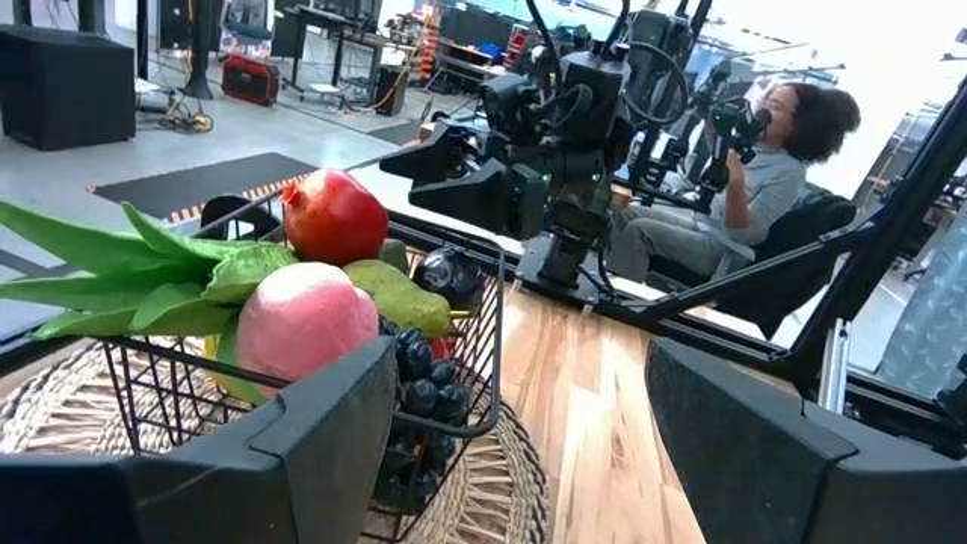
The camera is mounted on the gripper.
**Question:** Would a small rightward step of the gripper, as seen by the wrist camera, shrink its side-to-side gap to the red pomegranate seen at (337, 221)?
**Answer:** no

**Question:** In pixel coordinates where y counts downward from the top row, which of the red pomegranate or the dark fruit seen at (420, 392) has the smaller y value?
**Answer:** the red pomegranate

